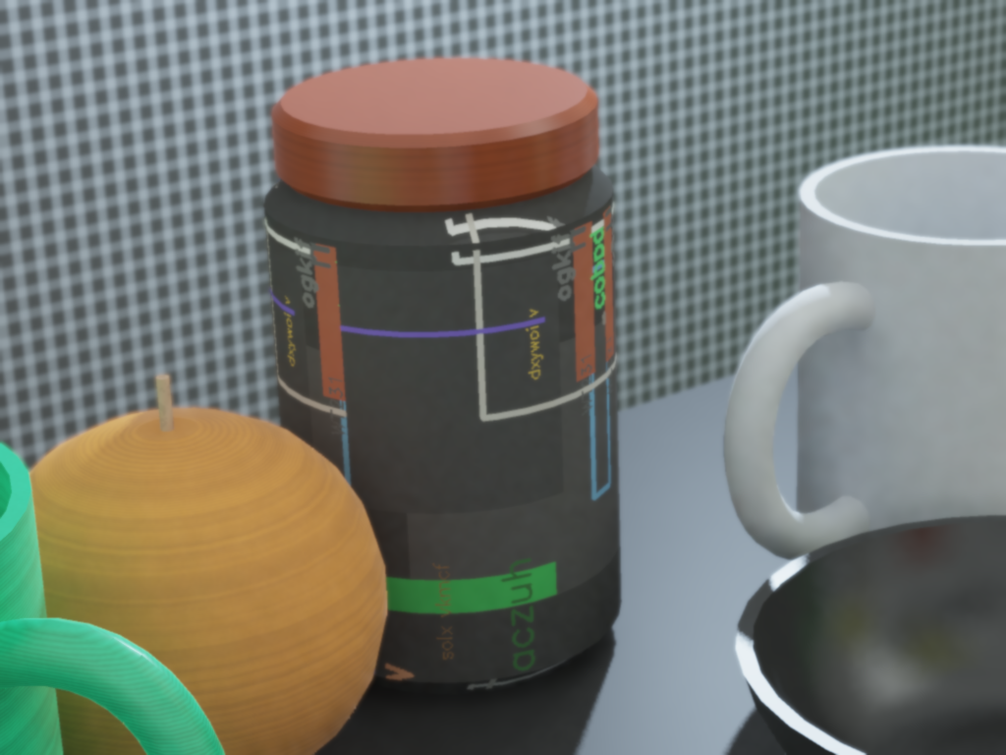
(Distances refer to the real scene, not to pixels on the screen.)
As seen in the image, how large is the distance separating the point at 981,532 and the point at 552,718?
9.3 cm

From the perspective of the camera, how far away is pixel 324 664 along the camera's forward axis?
16.25 inches

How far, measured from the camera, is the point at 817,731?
15.33 inches

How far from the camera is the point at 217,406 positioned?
0.90m

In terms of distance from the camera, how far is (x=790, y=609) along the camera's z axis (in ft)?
1.45

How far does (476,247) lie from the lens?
1.417ft

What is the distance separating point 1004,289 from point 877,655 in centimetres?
7.7

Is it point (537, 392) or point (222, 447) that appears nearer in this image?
point (222, 447)

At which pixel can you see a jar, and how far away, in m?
(457, 352), 0.439 m

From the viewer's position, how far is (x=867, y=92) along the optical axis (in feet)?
3.50

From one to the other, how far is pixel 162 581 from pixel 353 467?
0.06 m

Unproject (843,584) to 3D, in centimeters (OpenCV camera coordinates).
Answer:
(6.7, 4.0, 45.5)

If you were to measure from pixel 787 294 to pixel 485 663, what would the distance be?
0.63 m

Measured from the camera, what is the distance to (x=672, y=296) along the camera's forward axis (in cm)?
102.7

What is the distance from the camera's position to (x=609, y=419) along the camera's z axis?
46.8 centimetres

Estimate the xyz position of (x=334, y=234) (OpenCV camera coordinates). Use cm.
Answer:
(-3.2, -2.7, 43.7)

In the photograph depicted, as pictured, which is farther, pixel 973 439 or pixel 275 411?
pixel 275 411

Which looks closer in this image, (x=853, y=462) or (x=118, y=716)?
(x=118, y=716)
